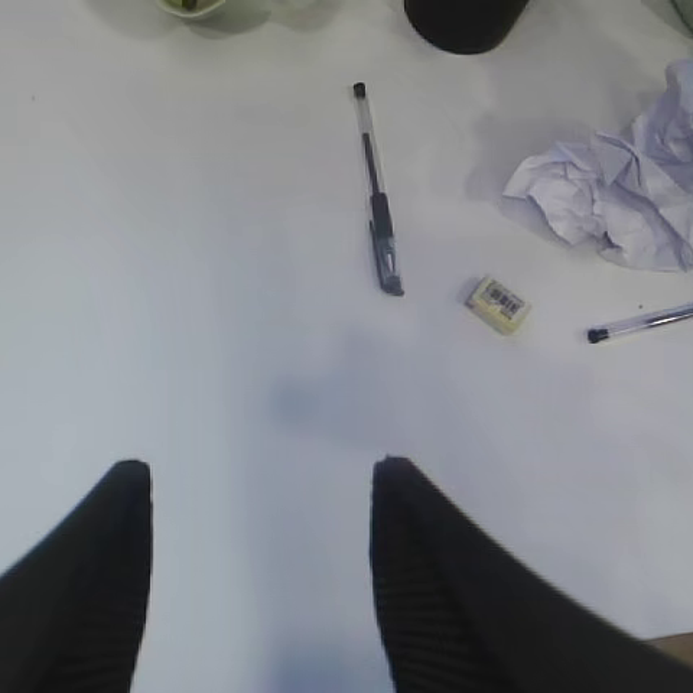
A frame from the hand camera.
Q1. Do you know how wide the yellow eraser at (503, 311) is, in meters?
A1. 0.022 meters.

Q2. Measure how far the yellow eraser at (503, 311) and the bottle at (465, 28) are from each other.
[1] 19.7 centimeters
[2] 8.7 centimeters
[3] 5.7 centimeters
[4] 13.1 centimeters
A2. 1

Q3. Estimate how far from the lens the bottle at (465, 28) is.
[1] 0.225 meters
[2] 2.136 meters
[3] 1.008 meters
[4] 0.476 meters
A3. 4

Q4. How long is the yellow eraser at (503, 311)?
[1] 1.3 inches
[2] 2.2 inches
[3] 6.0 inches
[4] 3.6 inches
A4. 1

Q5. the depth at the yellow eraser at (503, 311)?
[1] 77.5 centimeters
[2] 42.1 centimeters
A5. 2

